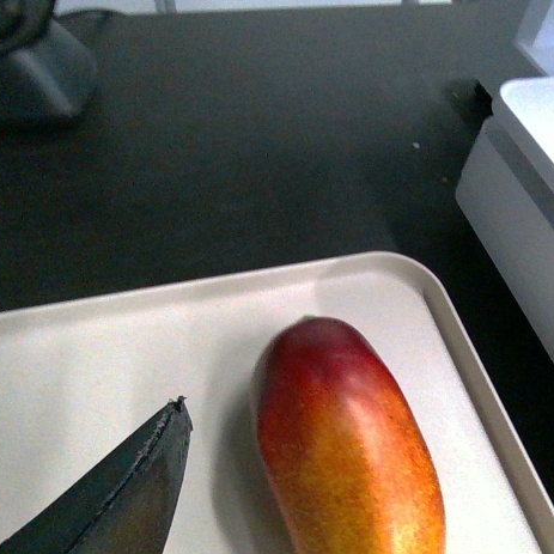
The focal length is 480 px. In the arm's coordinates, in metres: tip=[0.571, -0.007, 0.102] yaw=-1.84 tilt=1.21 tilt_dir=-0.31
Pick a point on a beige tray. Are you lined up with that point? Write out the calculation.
Beige tray: pixel (64, 395)
Going straight down, the gripper lands at: (348, 500)
Offset right in the image ≈ -0.125 m
Offset up in the image ≈ 0.060 m
Image right, in the arm's axes = (cos(yaw), sin(yaw)) = (cos(-1.84), sin(-1.84)) = (-0.266, -0.964)
Image up, in the arm's axes = (-sin(yaw), cos(yaw)) = (0.964, -0.266)
Move = offset right · image right + offset up · image up = -0.125 · (-0.266, -0.964) + 0.060 · (0.964, -0.266) = (0.091, 0.105) m
Goal = tip + move = (0.571, -0.007) + (0.091, 0.105) = (0.662, 0.098) m
Distance to move = √(0.091² + 0.105²) = 0.139 m
Lined up (within 0.02 m)? 0.139 ≥ 0.02, so no
